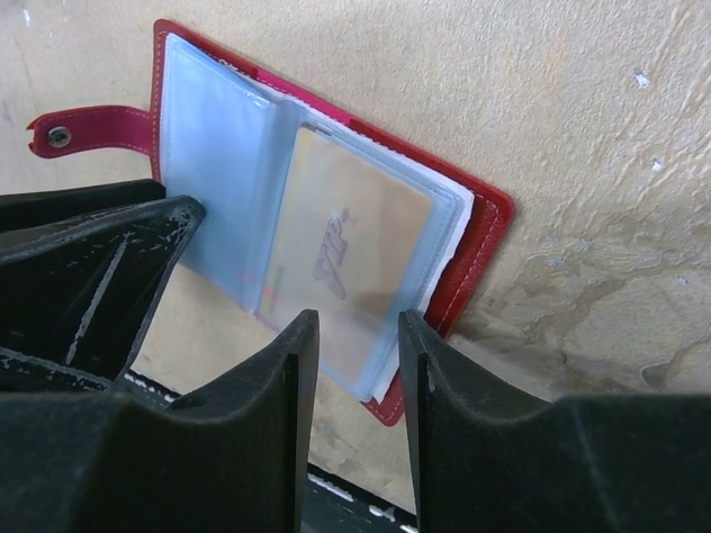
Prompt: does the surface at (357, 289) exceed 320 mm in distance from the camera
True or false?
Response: False.

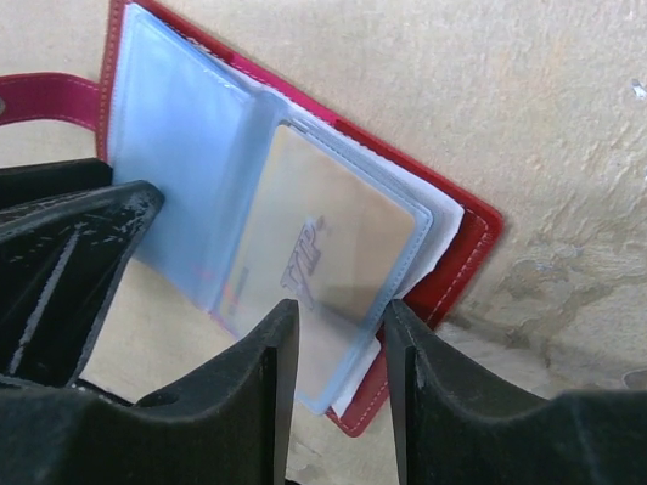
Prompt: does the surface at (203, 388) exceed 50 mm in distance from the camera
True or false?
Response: True.

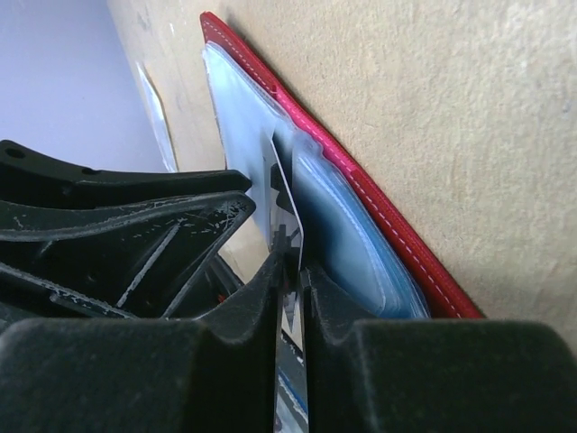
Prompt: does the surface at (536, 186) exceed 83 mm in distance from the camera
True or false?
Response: False.

